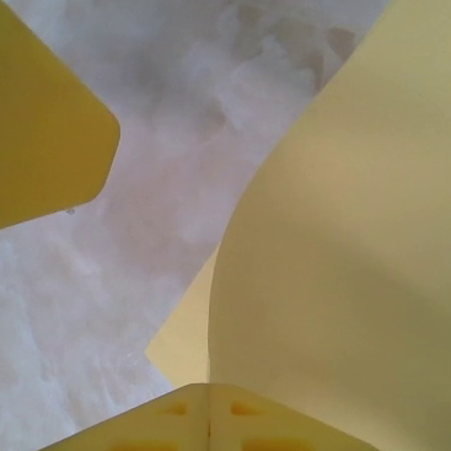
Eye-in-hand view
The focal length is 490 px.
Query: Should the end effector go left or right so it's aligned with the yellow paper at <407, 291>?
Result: right
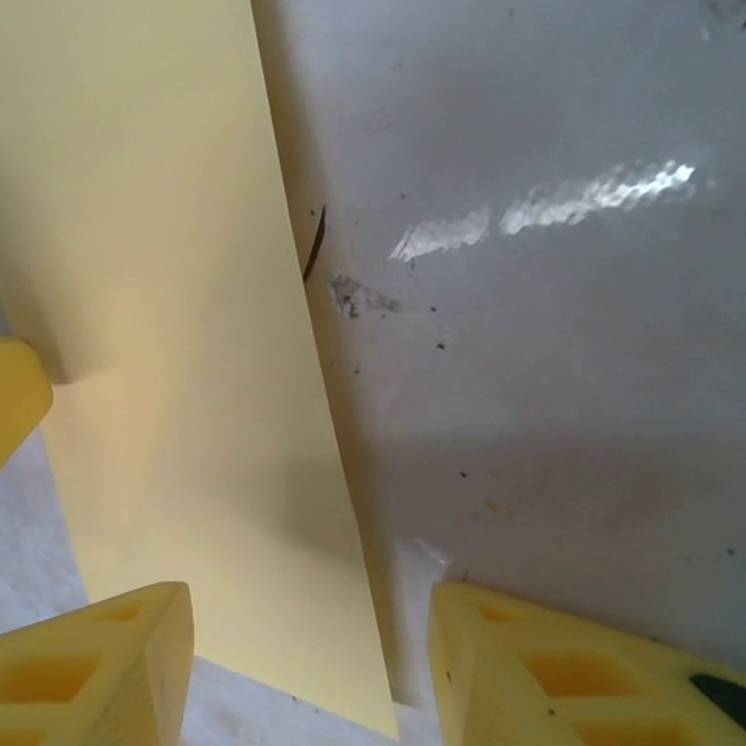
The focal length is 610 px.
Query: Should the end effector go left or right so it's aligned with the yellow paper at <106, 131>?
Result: left
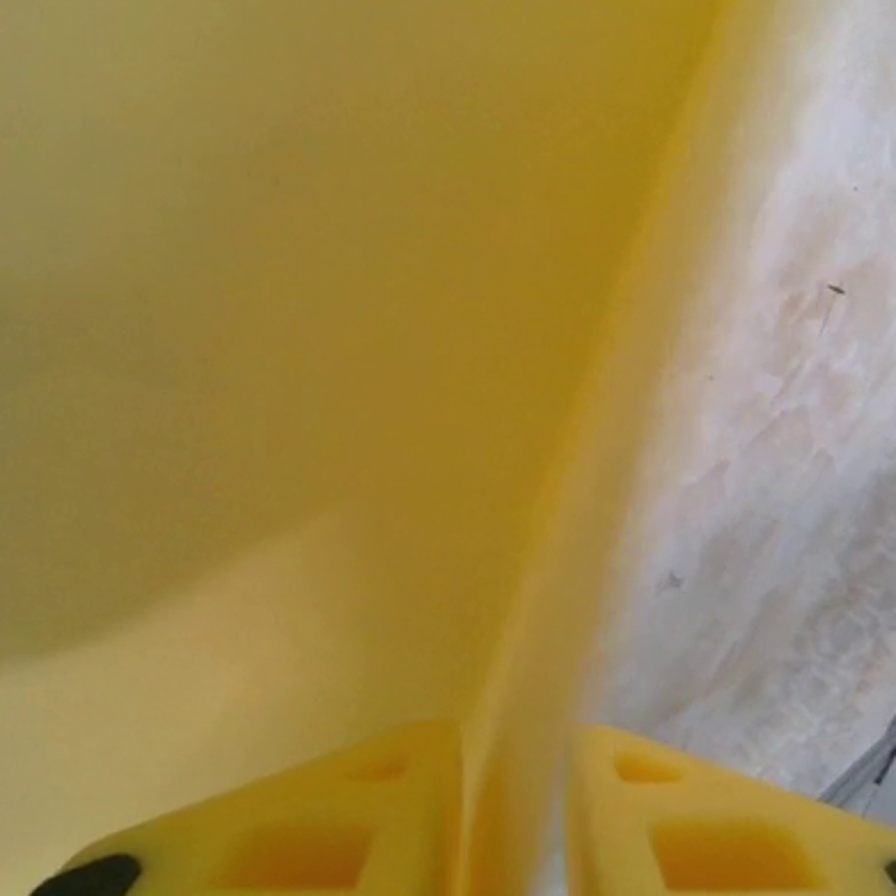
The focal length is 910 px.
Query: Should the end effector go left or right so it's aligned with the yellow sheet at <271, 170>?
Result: left
